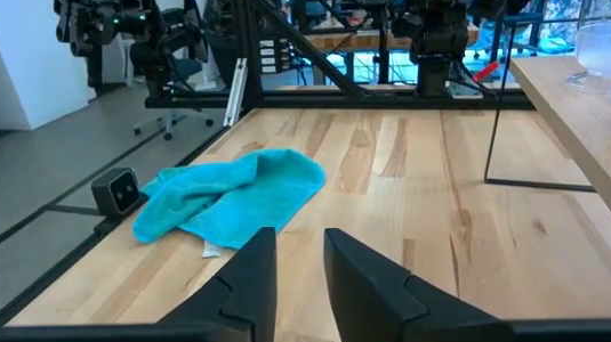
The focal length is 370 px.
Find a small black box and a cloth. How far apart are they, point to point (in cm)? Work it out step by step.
Small black box: at (117, 193), depth: about 43.5 cm
Cloth: at (220, 200), depth: about 43.9 cm
Offset across the image: about 12.2 cm
Depth offset = 43.9 - 43.5 = 0.4 cm
Straight-line distance = sqrt(offset across the image^2 + depth offset^2) = sqrt(12.2^2 + 0.4^2) = 12.2 cm
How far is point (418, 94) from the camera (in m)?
0.71
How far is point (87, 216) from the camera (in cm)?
214.6
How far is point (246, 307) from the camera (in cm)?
6.2
